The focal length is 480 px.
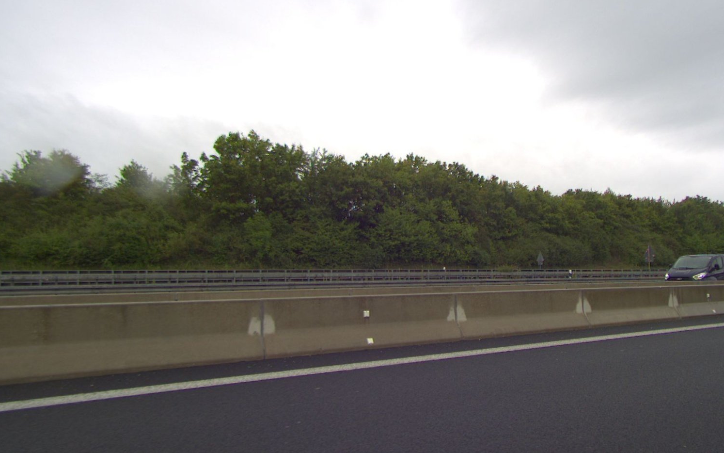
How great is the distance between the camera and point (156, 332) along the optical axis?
625 cm

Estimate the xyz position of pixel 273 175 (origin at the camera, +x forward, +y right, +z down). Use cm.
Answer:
(4887, -882, -490)

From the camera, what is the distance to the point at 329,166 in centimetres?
5139

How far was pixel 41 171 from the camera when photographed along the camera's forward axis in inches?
1758

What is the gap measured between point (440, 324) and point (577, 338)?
2.45m

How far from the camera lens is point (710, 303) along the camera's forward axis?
41.0 feet

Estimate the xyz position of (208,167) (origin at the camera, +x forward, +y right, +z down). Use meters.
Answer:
(48.43, -15.10, -5.59)

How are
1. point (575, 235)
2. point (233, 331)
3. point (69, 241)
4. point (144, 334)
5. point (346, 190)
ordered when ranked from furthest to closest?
point (575, 235)
point (346, 190)
point (69, 241)
point (233, 331)
point (144, 334)

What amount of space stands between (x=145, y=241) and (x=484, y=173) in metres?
41.4

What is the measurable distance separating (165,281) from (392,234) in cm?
3195

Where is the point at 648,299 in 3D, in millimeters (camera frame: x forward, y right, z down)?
(11267, 7041, 1713)

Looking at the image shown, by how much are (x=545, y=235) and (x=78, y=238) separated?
171 feet

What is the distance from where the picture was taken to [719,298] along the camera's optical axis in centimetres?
1275

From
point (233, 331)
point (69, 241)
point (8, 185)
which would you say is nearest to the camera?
point (233, 331)

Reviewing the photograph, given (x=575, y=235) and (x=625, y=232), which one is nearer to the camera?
(x=575, y=235)

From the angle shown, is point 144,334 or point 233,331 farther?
point 233,331

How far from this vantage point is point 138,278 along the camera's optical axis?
2280 centimetres

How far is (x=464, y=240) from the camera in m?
55.4

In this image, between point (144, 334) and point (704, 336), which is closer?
point (144, 334)

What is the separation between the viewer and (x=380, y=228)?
49906 millimetres

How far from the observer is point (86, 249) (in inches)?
1550

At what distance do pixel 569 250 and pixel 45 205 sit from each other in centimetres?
5878

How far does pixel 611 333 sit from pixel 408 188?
4835cm
